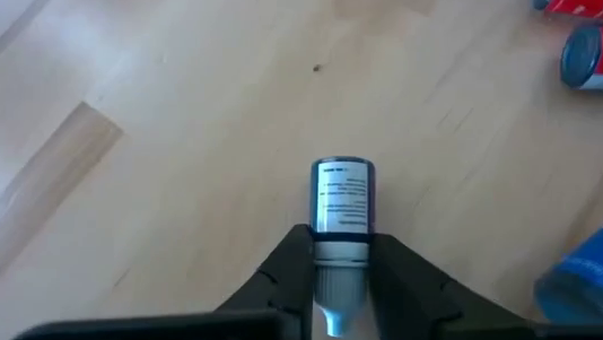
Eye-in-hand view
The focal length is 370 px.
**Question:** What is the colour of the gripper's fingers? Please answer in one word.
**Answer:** Black

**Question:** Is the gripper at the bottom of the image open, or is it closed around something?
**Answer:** Closed around an object

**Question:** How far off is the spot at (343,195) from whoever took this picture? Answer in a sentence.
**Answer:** That's 9.4 cm.

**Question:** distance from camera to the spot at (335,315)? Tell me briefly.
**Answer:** 8.9 cm, roughly.

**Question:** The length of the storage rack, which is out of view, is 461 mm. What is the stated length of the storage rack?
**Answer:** The stated length of the storage rack is 461 mm.

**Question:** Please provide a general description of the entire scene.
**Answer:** A dark gripper holds a small cylindrical container with a printed label and a tapered tip above a light wooden surface. Other objects, including red and blue ones, are partly visible along the right edge of the image.

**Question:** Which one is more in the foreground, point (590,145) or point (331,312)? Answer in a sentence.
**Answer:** Point (331,312) is nearer.

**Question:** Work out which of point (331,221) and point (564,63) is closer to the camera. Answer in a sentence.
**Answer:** It looks like point (331,221) is nearer.

